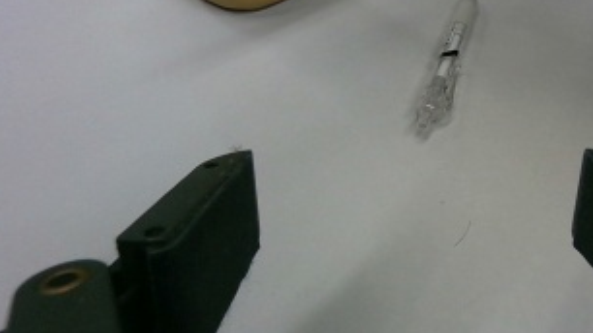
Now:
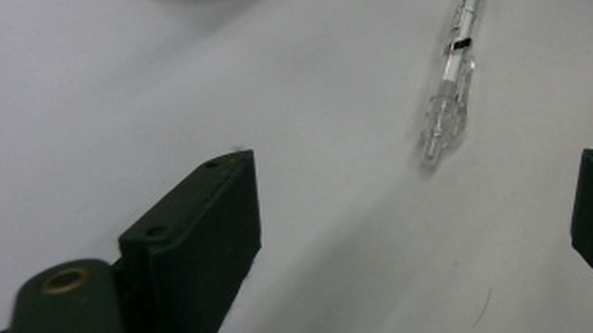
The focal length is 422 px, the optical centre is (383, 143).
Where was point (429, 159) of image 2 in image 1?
[423, 127]
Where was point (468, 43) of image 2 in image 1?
[456, 53]
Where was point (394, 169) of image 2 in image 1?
[394, 134]
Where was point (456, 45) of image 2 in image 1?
[445, 53]
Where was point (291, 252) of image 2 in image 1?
[310, 182]
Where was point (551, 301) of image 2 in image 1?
[521, 232]
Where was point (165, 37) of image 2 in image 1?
[220, 39]
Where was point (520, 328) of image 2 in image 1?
[494, 248]
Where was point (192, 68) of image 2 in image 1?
[240, 59]
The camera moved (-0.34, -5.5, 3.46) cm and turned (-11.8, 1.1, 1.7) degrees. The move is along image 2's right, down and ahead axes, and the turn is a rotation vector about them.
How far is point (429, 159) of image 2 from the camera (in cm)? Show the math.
Same point in image 1: (423, 127)
Lens distortion: small
Without the rotation = (423, 127) rotated by (11.8, -1.1, -1.7) degrees = (414, 37)
Disparity in y = 37 - 159 = -122 px
Pixels from centre = 37 - 143 = -106 px
Depth = (focal length × move down - pixels from centre × move ahead) / disparity = (422 × (-5.5) - (-106) × 3.46) / (-122) = (-2321 - (-366.76)) / (-122) = -1954.24 / (-122) = 16.0 cm
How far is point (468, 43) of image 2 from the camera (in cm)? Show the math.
Same point in image 1: (456, 53)
Lens distortion: small
Without the rotation = (456, 53) rotated by (11.8, -1.1, -1.7) degrees = (448, -45)
Disparity in y = -45 - 43 = -88 px
Pixels from centre = -45 - 143 = -188 px
Depth = (focal length × move down - pixels from centre × move ahead) / disparity = (422 × (-5.5) - (-188) × 3.46) / (-88) = (-2321 - (-650.48)) / (-88) = -1670.52 / (-88) = 19.0 cm
